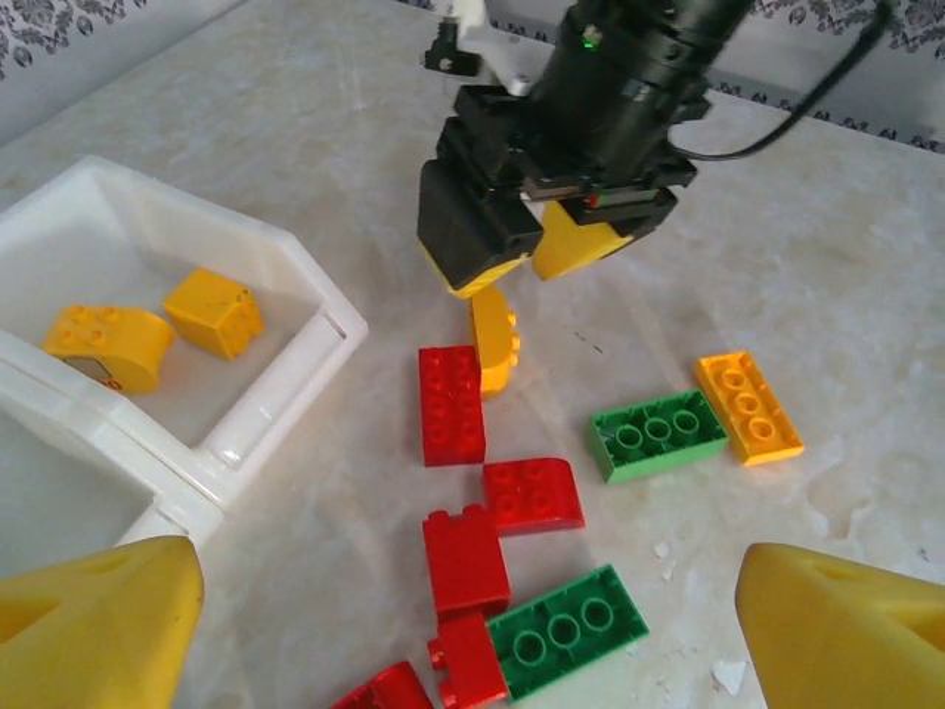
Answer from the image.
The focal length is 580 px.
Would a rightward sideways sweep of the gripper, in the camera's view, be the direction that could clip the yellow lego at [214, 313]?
no
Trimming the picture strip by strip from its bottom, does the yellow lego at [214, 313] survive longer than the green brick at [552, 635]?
yes
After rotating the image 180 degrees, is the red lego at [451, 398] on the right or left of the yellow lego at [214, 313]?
left
